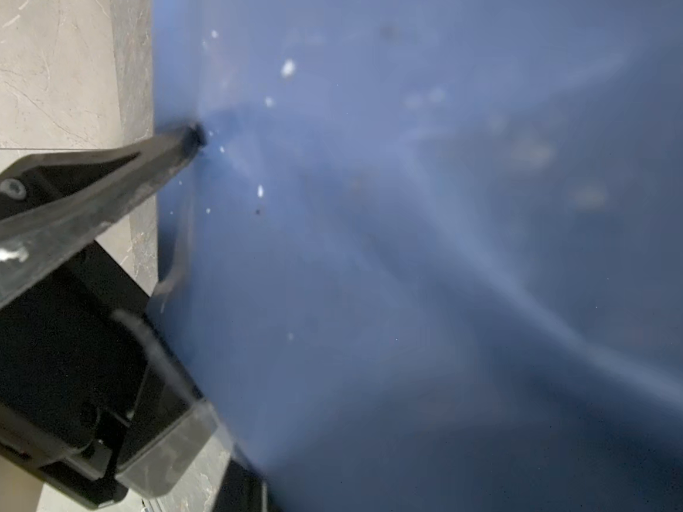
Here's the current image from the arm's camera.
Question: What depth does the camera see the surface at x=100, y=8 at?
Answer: Roughly 50.6 cm from the viewpoint.

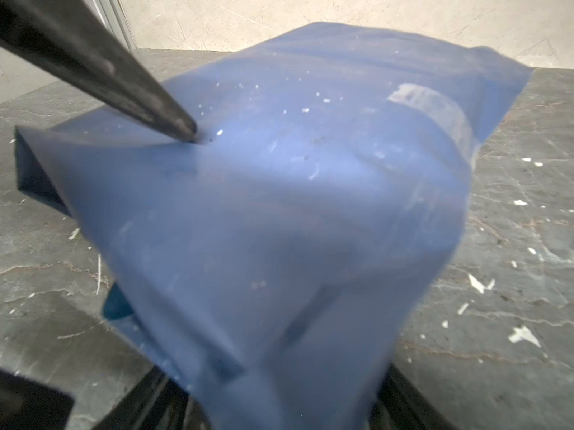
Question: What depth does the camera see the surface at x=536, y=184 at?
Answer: Roughly 17.2 cm from the viewpoint.

